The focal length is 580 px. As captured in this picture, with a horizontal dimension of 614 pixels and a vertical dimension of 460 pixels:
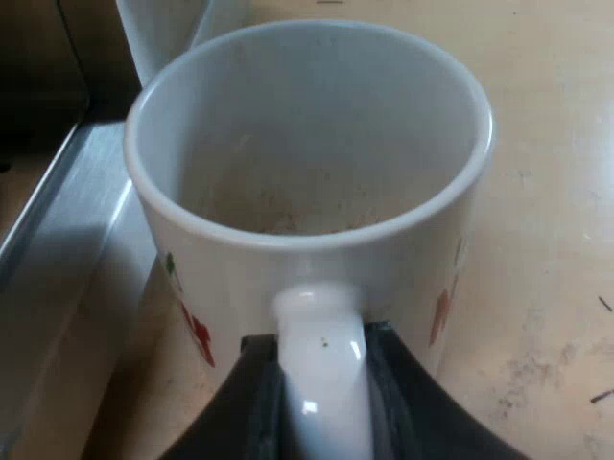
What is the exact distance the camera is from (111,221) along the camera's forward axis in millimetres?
176

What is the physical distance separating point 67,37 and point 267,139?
0.243 feet

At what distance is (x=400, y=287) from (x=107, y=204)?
0.329ft

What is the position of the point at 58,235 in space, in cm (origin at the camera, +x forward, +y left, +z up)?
(17.0, 7.4, 0.2)

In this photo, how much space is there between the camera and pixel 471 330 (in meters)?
0.206

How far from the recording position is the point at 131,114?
0.434 ft

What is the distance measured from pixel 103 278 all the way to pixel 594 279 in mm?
171

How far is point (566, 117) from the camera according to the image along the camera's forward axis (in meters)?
0.279

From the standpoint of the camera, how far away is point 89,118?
199mm

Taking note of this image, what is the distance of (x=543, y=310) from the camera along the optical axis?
0.692 ft

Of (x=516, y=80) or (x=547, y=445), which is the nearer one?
(x=547, y=445)

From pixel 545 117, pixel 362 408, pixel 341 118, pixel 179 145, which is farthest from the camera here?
pixel 545 117

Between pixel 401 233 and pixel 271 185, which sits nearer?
pixel 401 233

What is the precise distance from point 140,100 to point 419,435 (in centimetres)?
10.0

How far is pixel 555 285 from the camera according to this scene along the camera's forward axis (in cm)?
21.8

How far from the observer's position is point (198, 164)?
0.156 meters

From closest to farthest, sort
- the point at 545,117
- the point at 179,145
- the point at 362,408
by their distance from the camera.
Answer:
1. the point at 362,408
2. the point at 179,145
3. the point at 545,117

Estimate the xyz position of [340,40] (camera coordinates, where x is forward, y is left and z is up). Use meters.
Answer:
(0.155, -0.006, 0.053)

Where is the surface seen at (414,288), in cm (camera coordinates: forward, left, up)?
(13.0, -2.2, -1.1)

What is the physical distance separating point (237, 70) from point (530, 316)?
0.132 metres

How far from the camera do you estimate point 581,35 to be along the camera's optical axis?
12.75 inches

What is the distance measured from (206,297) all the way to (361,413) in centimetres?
4.8

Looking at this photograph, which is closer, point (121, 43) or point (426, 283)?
point (426, 283)
